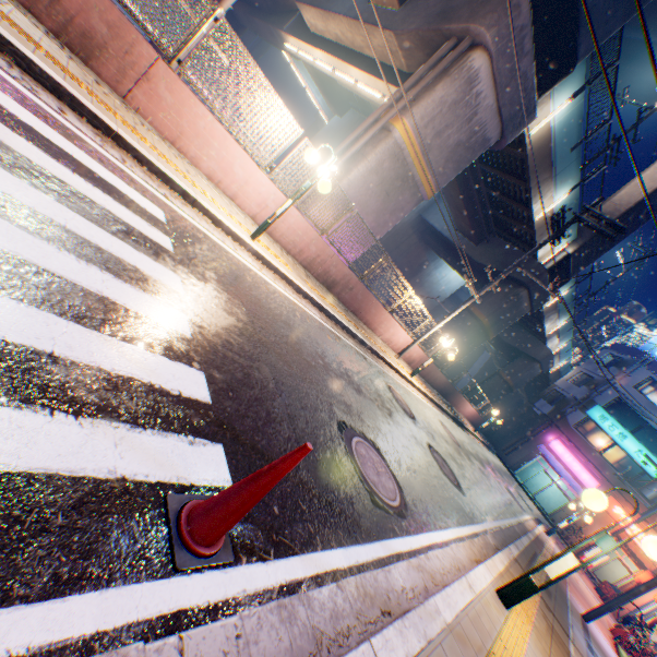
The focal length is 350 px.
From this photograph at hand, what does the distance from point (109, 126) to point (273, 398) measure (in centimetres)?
444

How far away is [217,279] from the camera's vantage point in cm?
487

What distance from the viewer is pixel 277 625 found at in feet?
6.36

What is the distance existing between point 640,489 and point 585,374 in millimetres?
15674

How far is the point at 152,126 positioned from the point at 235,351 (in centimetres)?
552

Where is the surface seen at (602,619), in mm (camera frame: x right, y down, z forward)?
(10236, 10852, 12634)

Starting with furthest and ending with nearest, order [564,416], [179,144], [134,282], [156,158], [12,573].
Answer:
[564,416]
[179,144]
[156,158]
[134,282]
[12,573]

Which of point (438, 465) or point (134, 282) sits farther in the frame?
point (438, 465)

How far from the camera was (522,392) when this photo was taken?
53.0m

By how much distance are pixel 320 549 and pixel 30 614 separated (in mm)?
1933

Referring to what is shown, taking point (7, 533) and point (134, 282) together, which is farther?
point (134, 282)

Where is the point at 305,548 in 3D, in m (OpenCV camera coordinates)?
(-0.17, 1.65, 2.58)

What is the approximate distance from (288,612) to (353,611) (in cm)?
71

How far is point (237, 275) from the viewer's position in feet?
18.7

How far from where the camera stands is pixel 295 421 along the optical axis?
3847 millimetres

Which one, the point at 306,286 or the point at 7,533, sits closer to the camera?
the point at 7,533

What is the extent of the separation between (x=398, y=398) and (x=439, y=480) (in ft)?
10.0

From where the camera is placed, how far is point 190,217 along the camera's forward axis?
577 cm

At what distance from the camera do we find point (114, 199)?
13.0ft

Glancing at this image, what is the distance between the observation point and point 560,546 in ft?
63.6

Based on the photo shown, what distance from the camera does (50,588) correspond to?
1303mm

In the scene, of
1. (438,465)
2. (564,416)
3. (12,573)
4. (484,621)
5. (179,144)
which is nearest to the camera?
(12,573)

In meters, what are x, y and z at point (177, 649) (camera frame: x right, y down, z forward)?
(-0.65, 1.38, 1.48)
